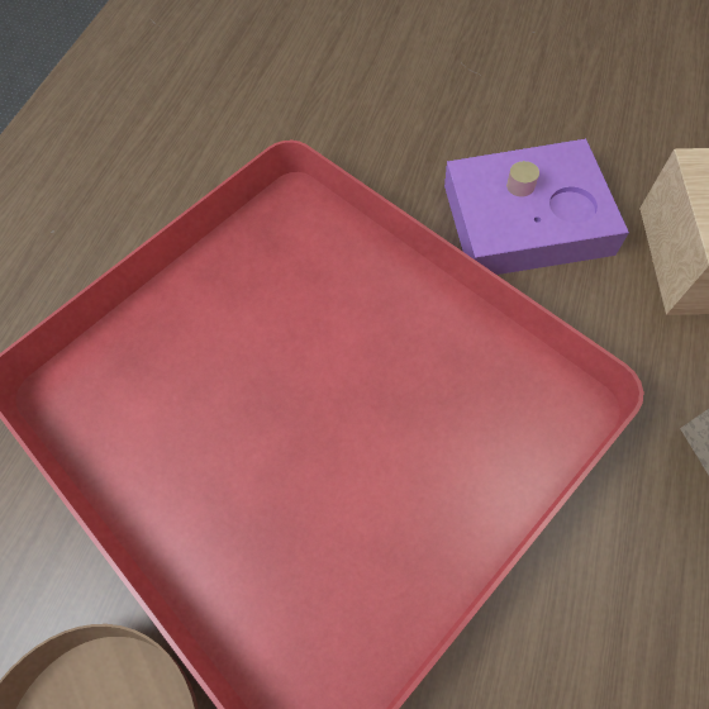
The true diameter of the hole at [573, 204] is 2.9 cm.
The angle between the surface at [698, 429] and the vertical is 0°.
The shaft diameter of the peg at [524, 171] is 1.8 cm.
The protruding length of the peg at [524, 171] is 1.3 cm.
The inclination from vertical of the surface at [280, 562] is 90°.
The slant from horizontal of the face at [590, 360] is 90°.
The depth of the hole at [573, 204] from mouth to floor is 0.5 cm.
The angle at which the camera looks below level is 64°.
